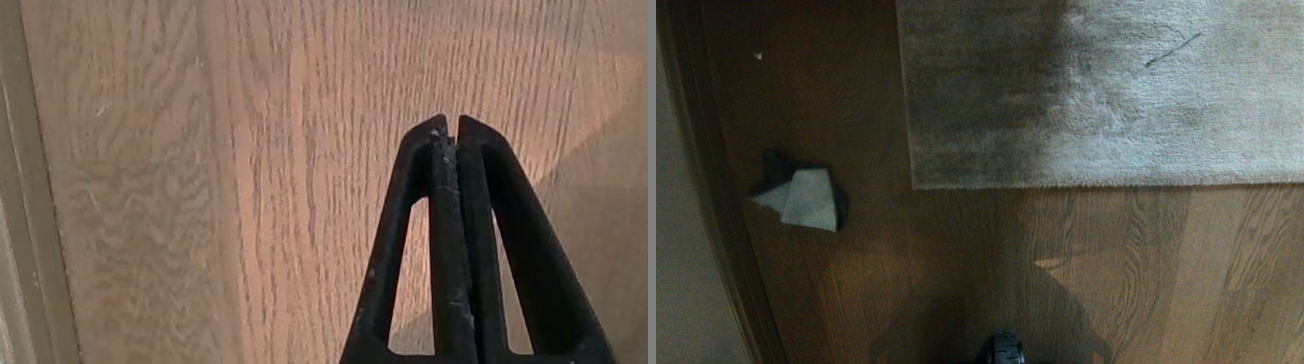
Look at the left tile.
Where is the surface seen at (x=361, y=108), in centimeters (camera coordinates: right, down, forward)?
(2.7, -5.1, 48.9)

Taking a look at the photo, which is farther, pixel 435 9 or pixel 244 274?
pixel 244 274

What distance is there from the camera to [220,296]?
0.565 meters

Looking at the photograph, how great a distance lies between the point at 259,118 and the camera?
1.640 ft

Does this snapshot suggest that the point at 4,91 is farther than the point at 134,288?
No

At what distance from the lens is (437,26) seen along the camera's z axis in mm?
460

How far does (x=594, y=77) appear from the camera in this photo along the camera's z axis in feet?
1.516

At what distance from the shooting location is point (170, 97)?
19.64 inches

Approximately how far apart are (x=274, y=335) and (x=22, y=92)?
0.261m

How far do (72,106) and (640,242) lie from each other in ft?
1.399

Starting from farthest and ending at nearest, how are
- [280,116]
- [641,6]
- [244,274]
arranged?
1. [244,274]
2. [280,116]
3. [641,6]

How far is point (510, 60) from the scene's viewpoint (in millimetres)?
464

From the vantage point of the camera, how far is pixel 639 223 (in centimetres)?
50.3

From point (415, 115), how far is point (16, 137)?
10.53 inches

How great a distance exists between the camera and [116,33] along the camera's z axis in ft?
1.586

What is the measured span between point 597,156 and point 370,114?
0.542 ft

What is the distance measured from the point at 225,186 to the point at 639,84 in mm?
303

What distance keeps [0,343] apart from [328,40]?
30.9cm

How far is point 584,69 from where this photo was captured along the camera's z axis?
46.1 centimetres

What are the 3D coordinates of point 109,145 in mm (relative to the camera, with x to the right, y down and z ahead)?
(-153, -26, 519)

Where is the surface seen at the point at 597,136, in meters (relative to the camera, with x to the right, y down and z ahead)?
(0.194, -0.032, 0.479)

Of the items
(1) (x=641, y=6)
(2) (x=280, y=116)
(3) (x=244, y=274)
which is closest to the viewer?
(1) (x=641, y=6)
